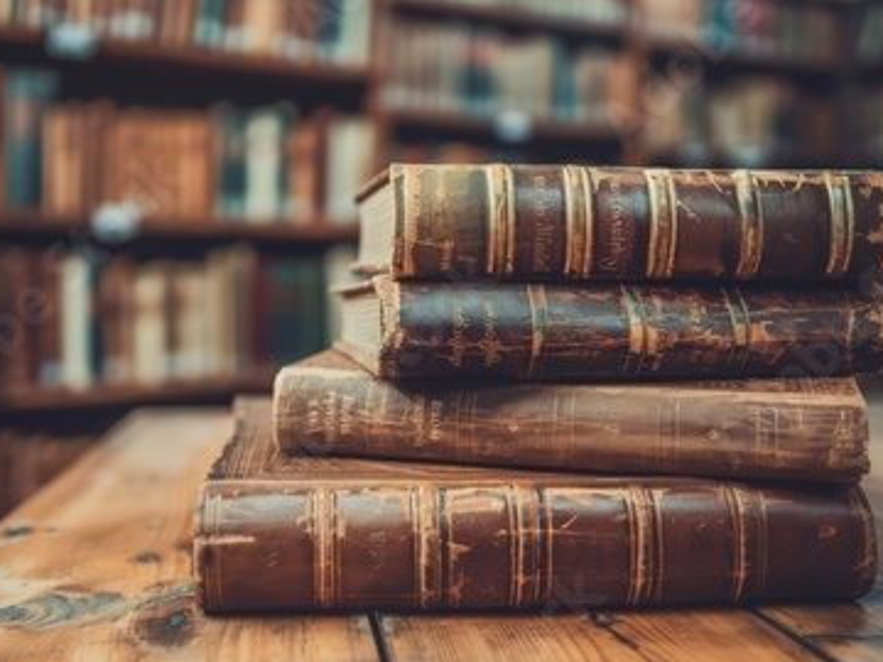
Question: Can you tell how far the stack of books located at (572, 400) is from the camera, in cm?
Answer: 39.9

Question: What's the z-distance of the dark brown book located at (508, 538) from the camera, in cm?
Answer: 37.9

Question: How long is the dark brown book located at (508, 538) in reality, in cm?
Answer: 23.9

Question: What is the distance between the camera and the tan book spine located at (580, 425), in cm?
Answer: 39.7

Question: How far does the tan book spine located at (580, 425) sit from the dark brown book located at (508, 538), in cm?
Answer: 5.1

